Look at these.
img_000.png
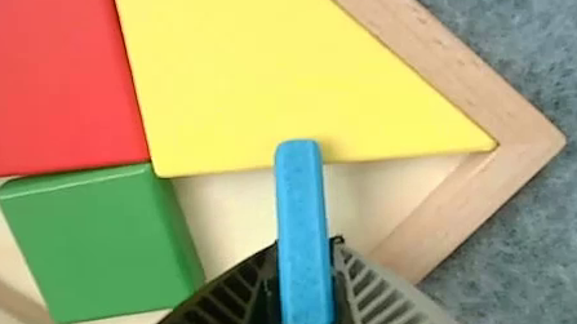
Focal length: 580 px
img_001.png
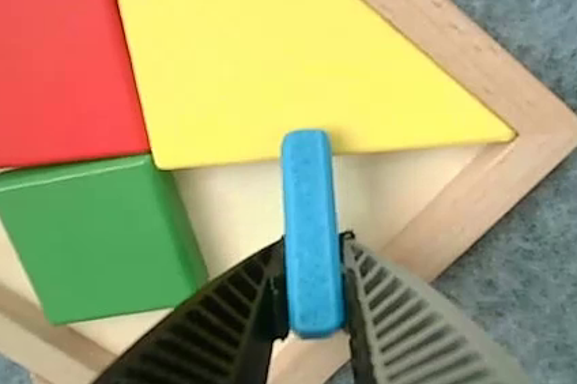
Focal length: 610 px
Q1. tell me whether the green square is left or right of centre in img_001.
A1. Left.

